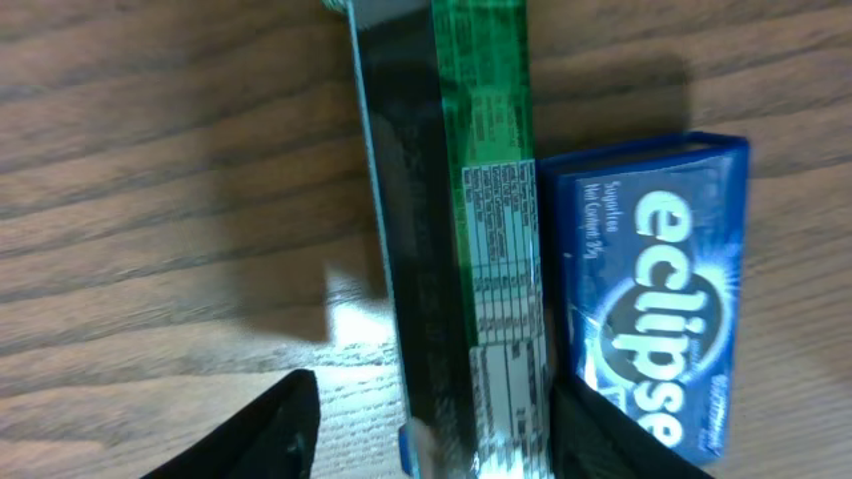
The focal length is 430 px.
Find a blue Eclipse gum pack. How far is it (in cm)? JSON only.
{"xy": [643, 198], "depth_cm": 7.9}
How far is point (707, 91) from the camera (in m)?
0.095
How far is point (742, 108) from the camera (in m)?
0.097
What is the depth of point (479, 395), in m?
0.083
